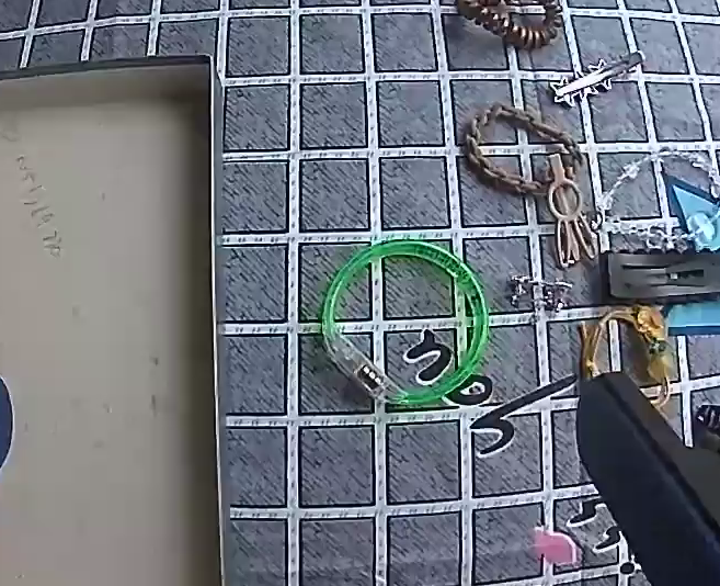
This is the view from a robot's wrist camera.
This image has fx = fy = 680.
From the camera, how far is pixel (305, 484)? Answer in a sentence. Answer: The z-distance from the camera to pixel (305, 484) is 30.1 cm.
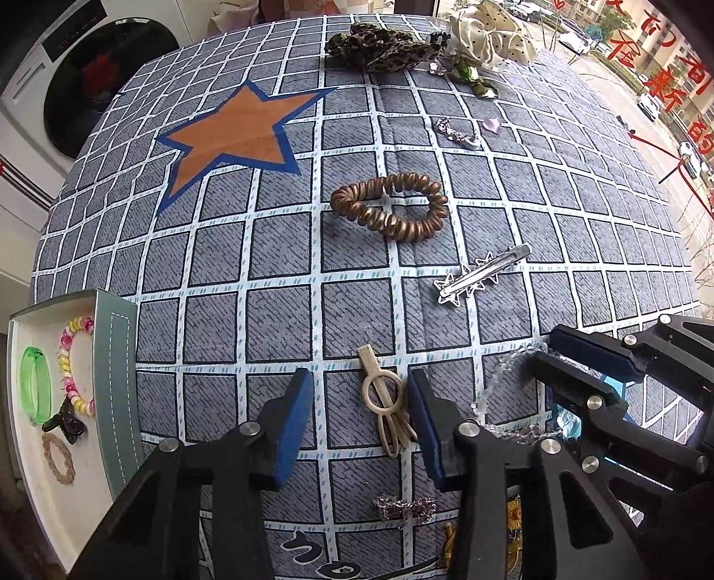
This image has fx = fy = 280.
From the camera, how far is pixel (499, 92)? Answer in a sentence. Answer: The z-distance from the camera to pixel (499, 92) is 19.8 cm.
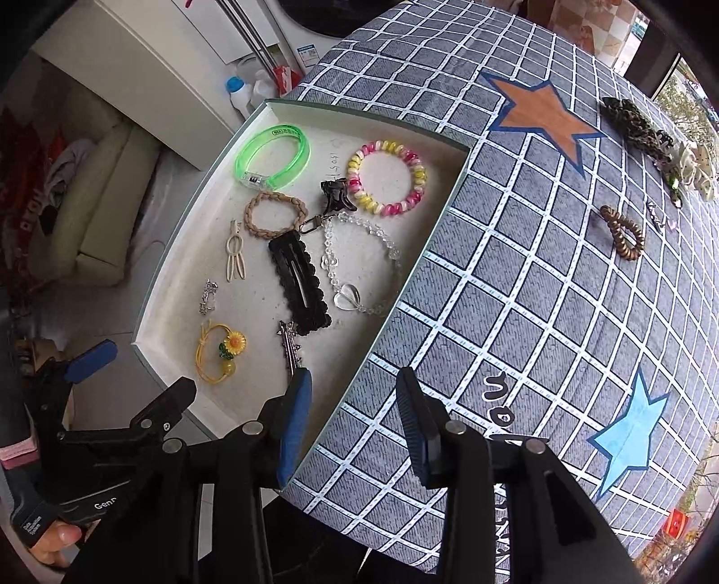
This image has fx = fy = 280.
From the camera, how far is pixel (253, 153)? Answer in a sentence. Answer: The z-distance from the camera to pixel (253, 153) is 24.3 cm.
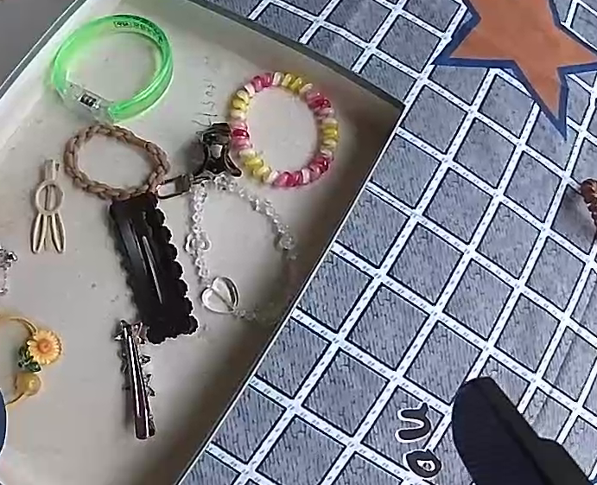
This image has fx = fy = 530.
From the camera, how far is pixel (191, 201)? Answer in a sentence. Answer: The z-distance from the camera to pixel (191, 201) is 29.3 cm.
